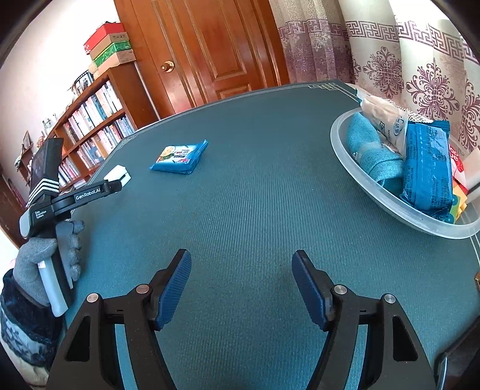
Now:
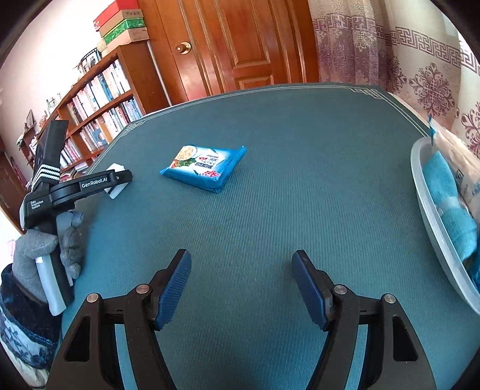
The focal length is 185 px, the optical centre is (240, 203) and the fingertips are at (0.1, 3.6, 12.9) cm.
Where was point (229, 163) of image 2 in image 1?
[195, 152]
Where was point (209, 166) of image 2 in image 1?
[182, 156]
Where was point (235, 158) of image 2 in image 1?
[201, 147]
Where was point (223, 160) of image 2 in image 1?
[192, 151]
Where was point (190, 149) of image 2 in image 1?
[171, 148]
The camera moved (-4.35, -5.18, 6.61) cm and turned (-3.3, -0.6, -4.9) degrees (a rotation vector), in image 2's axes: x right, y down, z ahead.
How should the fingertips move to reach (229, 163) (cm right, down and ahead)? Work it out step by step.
Match in image 1: (195, 152)
Lens distortion: too large to triangulate
Depth ≈ 18.0 cm
Right of the camera = (x - centre x) × depth / focal length = (229 - 240) × 18.0 / 185 = -1.1 cm
Down from the camera = (y - centre y) × depth / focal length = (163 - 203) × 18.0 / 185 = -3.9 cm
From the fingertips = (right, down, depth) - fingertips = (-1.1, -3.9, 18.0) - (0.1, 3.6, 12.9) = (-1.2, -7.5, 5.1) cm
Between the fingers? no
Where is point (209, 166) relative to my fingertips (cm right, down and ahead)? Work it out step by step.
Match in image 1: (182, 156)
Lens distortion: too large to triangulate
Depth ≈ 18.4 cm
Right of the camera = (x - centre x) × depth / focal length = (209 - 240) × 18.4 / 185 = -3.1 cm
Down from the camera = (y - centre y) × depth / focal length = (166 - 203) × 18.4 / 185 = -3.7 cm
From the fingertips = (right, down, depth) - fingertips = (-3.1, -3.7, 18.4) - (0.1, 3.6, 12.9) = (-3.2, -7.3, 5.5) cm
Between the fingers? no
